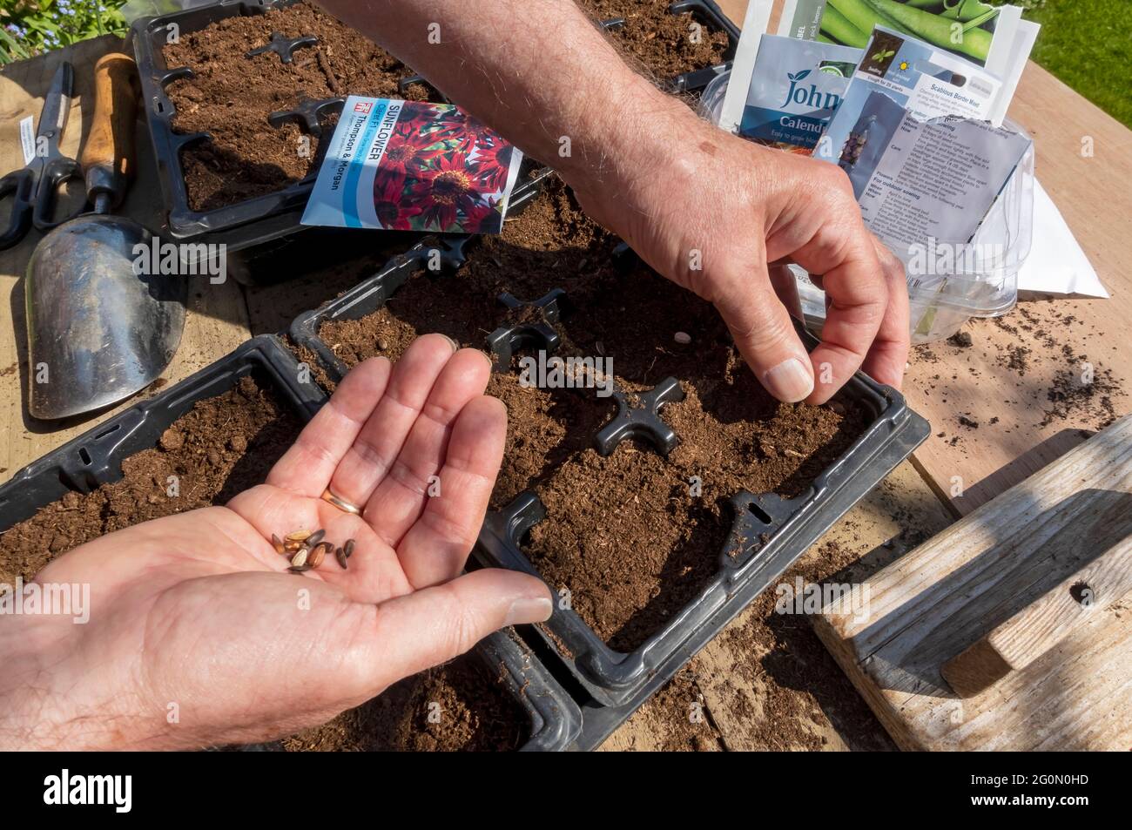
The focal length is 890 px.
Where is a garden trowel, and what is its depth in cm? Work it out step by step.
Location: (98, 278)
Edges: (89, 410), (119, 57)
Apparent span = √((119 - 89)² + (410 - 57)²) = 354 px
Real span ≈ 15.8 cm
Depth = focal length × real span / apparent span = 890 × 15.8 / 354 = 39.7 cm
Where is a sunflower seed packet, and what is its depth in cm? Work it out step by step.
Location: (414, 170)
Edges: (318, 170), (517, 172)
Apparent span = √((517 - 318)² + (172 - 170)²) = 199 px
Real span ≈ 9.1 cm
Depth = focal length × real span / apparent span = 890 × 9.1 / 199 = 40.7 cm
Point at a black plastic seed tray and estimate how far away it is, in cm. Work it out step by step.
Location: (643, 421)
Edges: (299, 316), (788, 565)
Apparent span = √((788 - 299)² + (565 - 316)²) = 549 px
Real span ≈ 19.4 cm
Depth = focal length × real span / apparent span = 890 × 19.4 / 549 = 31.4 cm
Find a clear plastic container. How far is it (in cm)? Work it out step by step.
Location: (944, 270)
Edges: (700, 111), (1017, 281)
Apparent span = √((1017 - 700)² + (281 - 111)²) = 360 px
Real span ≈ 15.4 cm
Depth = focal length × real span / apparent span = 890 × 15.4 / 360 = 38.1 cm
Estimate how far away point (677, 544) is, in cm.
31.8
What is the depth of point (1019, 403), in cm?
37.9
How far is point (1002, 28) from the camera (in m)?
0.373
